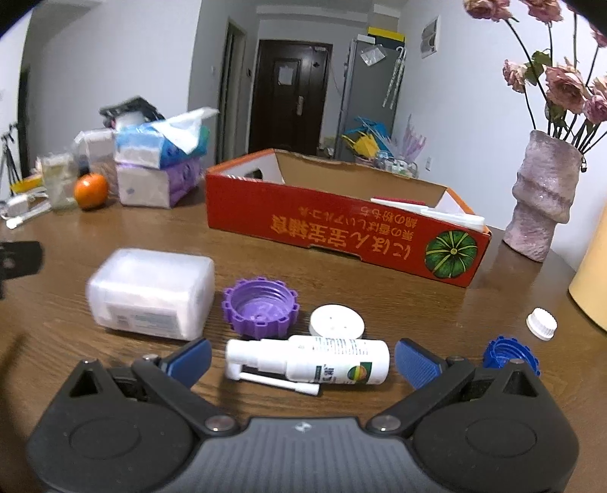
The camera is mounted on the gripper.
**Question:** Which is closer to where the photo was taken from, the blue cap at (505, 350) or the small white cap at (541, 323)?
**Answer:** The blue cap is closer to the camera.

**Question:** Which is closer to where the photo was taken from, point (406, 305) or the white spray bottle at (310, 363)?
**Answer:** The white spray bottle at (310, 363) is closer to the camera.

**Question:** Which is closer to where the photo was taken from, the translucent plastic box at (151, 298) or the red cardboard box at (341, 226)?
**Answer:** The translucent plastic box is closer to the camera.

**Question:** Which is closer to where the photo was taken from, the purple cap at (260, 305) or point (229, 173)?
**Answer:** The purple cap at (260, 305) is closer to the camera.

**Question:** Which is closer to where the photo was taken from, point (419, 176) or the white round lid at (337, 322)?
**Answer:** The white round lid at (337, 322) is closer to the camera.

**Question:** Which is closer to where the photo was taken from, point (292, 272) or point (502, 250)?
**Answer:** Point (292, 272) is closer to the camera.

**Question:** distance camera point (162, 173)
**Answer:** That's 344 mm.

